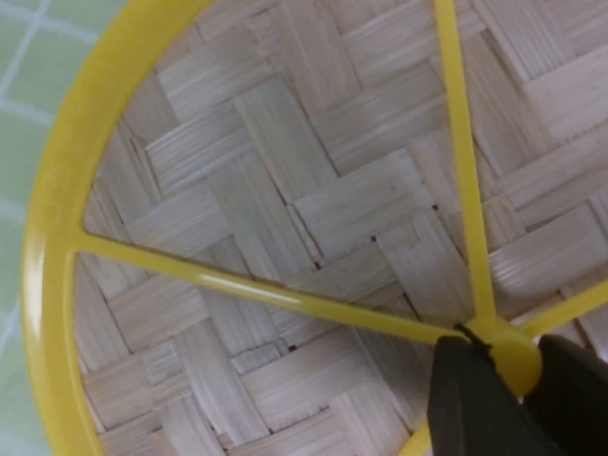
[request] Does the surface at (440, 330) appear closer to the camera than the surface at (438, 408) in this picture?
[A] No
[B] Yes
[reply] A
[request] Distance of the surface at (535, 384) from camera < 200 millimetres?
[A] No
[B] Yes
[reply] B
[request] does the camera sit more than 190 millimetres from the surface at (538, 394)
[A] Yes
[B] No
[reply] B
[request] Find the depth of the surface at (600, 413).
[A] 139 millimetres
[B] 209 millimetres
[C] 61 millimetres
[D] 92 millimetres
[reply] D
